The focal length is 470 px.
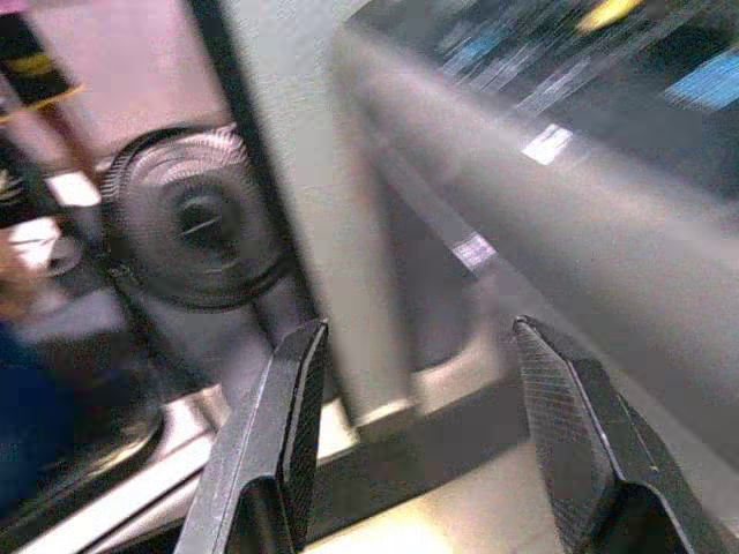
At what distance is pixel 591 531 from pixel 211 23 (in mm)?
523

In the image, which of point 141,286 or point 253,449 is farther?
point 141,286

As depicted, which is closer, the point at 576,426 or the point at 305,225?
the point at 576,426

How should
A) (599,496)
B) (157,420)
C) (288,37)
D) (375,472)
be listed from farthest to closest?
(375,472) → (157,420) → (288,37) → (599,496)

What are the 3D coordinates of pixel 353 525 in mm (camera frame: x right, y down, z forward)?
(-29, 435, 803)

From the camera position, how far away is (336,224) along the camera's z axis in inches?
25.05

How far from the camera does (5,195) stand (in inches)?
21.83

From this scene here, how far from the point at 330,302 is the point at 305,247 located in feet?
0.37

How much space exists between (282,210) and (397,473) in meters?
0.54

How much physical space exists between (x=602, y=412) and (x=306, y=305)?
2.143ft

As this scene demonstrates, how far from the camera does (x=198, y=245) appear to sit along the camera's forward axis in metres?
0.83

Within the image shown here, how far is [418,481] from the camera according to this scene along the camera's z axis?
835 millimetres

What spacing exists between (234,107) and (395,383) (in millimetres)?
569

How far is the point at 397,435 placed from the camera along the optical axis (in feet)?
2.95

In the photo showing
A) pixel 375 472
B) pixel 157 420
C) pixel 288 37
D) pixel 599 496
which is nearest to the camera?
pixel 599 496

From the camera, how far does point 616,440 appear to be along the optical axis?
0.231 feet

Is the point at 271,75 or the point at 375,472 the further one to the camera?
the point at 375,472

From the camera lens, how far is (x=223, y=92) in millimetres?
515

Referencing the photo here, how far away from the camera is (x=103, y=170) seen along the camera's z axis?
2.446ft

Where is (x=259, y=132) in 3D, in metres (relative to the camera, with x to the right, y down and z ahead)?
(-0.128, -0.162, 0.536)

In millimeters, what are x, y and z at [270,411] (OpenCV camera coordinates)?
(-17, 23, 78)

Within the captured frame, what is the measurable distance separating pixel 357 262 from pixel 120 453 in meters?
0.41

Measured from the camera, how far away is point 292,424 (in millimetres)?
77
